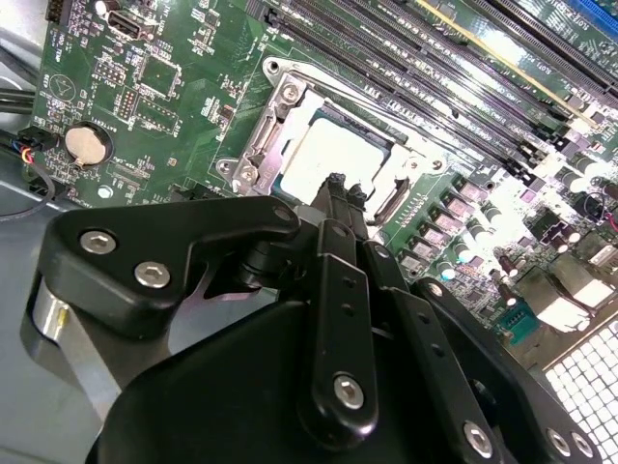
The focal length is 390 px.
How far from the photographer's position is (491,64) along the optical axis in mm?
169

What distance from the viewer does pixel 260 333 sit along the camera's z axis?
0.075 meters

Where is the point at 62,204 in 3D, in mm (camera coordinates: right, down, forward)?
(-136, -14, 211)

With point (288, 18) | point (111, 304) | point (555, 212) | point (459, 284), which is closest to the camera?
point (111, 304)

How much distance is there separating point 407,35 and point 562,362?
192 mm

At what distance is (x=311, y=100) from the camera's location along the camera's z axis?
0.175 metres

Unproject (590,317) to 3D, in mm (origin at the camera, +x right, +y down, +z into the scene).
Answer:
(154, 48, 206)

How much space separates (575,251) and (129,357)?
0.237m

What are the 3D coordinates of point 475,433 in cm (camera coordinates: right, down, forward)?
(2.9, 3.5, 6.5)

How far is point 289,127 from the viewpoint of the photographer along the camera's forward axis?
0.181 meters

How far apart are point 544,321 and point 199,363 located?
208 mm

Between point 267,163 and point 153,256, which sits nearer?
point 153,256

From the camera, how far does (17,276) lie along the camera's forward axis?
168 millimetres

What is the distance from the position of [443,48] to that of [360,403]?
0.159 metres

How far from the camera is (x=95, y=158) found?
194 mm

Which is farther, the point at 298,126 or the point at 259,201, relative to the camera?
the point at 298,126

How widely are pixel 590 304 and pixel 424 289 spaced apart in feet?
0.475

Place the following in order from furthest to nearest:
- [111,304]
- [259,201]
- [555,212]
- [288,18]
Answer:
1. [555,212]
2. [288,18]
3. [259,201]
4. [111,304]

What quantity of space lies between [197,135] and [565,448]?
0.183 m

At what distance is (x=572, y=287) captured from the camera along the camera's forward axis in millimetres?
204

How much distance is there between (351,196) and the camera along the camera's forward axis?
0.501 ft

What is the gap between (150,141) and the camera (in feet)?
0.640

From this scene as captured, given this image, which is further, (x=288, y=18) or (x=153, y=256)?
(x=288, y=18)
